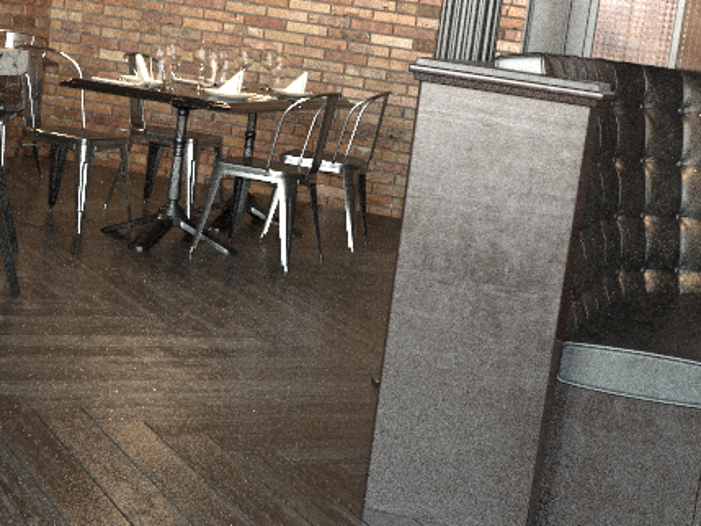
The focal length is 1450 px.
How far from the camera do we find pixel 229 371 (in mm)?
4919

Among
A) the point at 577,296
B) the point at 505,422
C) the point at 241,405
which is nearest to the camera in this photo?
the point at 505,422

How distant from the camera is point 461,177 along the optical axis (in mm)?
3540

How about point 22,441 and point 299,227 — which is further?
point 299,227

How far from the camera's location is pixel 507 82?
3445 mm

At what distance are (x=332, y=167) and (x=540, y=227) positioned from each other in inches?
167

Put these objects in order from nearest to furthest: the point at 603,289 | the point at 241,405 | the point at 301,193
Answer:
the point at 603,289 → the point at 241,405 → the point at 301,193

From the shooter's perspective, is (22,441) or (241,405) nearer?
(22,441)

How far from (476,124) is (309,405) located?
142cm

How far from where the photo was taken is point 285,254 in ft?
22.6

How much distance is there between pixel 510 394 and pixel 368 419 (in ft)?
3.45

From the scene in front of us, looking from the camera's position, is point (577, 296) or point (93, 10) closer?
point (577, 296)

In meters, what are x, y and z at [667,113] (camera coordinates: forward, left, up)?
(4.60, -1.02, 0.48)

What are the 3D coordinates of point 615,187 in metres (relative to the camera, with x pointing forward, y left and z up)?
(4.38, -0.81, 0.23)

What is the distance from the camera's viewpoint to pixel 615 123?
4385 millimetres

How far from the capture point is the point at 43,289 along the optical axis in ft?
19.1

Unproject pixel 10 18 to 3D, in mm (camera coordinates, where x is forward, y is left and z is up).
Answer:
(9446, 2151, 1557)

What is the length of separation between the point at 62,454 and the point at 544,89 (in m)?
1.58

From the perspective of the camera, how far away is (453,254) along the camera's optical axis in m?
3.57

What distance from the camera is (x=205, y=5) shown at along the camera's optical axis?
31.2ft

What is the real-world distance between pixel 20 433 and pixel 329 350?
5.32 feet

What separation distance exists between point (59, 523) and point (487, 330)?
1099 mm

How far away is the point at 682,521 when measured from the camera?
360cm
